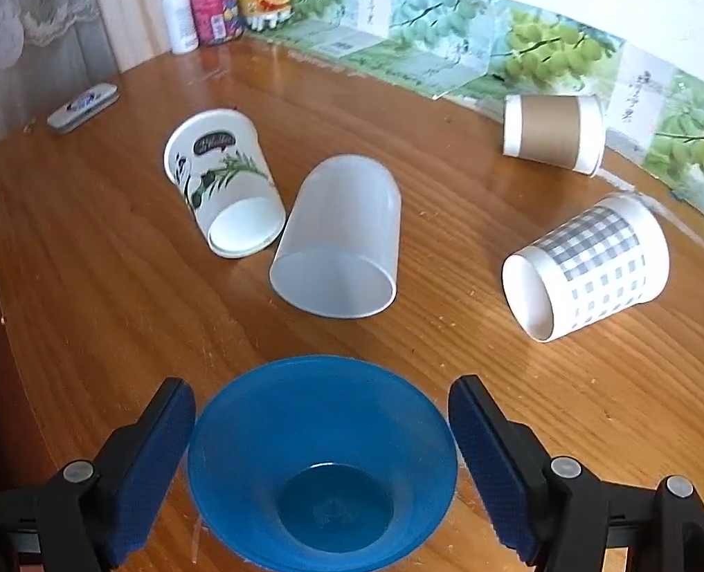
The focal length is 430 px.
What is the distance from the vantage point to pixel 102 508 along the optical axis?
6.1 cm

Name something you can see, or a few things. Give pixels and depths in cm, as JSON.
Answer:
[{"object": "blue cup", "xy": [321, 467], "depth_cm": 11.8}]

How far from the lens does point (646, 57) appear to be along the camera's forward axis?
11.37 inches

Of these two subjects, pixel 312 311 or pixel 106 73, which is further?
pixel 106 73

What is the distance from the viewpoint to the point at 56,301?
9.88 inches

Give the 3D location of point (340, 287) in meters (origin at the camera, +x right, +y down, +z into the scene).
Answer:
(-0.006, 0.001, 0.228)

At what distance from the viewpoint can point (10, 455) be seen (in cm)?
82.0

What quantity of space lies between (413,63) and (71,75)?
1.708 ft

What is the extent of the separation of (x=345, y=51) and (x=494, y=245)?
1.149 feet

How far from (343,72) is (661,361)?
0.418 m

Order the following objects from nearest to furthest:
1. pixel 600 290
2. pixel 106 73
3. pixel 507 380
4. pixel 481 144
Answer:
pixel 600 290 → pixel 507 380 → pixel 481 144 → pixel 106 73

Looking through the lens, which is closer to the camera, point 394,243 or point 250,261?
point 394,243

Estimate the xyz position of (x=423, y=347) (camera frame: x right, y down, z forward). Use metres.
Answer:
(0.039, 0.034, 0.230)

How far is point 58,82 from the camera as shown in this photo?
0.496 metres

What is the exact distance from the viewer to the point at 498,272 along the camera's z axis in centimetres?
26.1

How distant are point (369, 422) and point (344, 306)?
12.6cm

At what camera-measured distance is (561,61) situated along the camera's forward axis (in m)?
0.363

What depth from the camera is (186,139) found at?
25.4 cm
